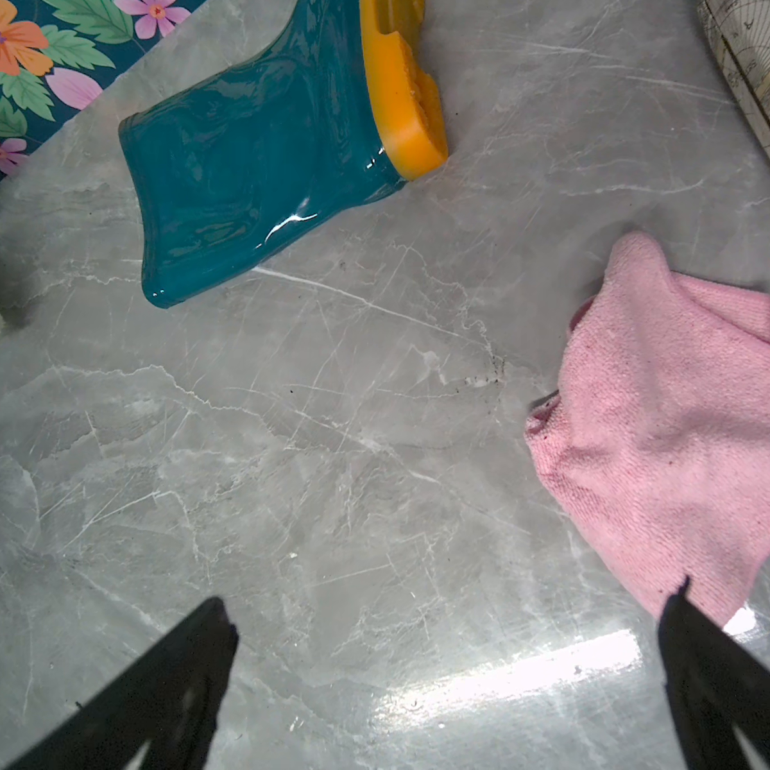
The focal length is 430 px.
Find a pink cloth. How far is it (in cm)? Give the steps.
Position in the image: (679, 431)
Endpoints: (616, 575), (746, 290)
Size in pixels = sqrt((746 - 616)**2 + (575 - 290)**2) = 313 px
Physical size ~ 17.0 cm
Distance from the camera = focal length * physical size / size in pixels = 430 * 17.0 / 313 = 23.4 cm
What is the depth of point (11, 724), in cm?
42.1
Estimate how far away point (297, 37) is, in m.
0.31
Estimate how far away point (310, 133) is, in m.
0.31
